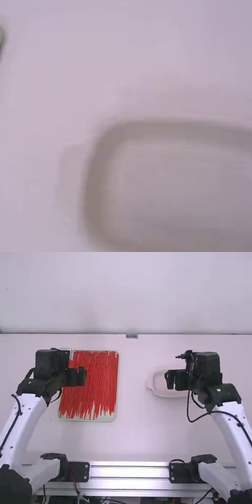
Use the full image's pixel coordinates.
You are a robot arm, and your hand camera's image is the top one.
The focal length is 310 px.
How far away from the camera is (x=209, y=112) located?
0.341 m

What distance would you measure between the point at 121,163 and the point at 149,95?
3.32 inches

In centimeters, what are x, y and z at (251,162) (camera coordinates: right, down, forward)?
(12.3, 3.6, 31.3)

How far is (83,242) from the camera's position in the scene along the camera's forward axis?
309 mm

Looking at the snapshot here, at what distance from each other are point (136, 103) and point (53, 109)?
99 mm

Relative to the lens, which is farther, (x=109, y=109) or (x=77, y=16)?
(x=77, y=16)

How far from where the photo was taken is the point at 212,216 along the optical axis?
299 mm

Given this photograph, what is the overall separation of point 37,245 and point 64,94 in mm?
174

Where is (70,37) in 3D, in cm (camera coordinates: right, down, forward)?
(-7.1, -11.2, 40.4)

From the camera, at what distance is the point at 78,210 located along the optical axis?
0.321m

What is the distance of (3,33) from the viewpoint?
1.383 ft

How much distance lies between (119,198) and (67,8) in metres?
0.263

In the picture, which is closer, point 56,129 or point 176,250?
point 176,250

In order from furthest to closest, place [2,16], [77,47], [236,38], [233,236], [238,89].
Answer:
[2,16], [77,47], [236,38], [238,89], [233,236]

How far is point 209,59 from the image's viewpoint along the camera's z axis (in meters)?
0.365

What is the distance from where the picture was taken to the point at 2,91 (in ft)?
1.277

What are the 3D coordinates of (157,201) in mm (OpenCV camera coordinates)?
(31, 76, 312)

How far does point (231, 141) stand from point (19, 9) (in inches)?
12.93

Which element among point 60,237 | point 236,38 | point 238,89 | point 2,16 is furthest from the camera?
point 2,16

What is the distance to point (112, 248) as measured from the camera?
302 millimetres

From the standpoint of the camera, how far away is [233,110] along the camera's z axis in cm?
33.8

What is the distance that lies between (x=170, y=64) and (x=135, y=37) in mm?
59

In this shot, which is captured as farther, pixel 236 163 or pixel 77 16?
pixel 77 16
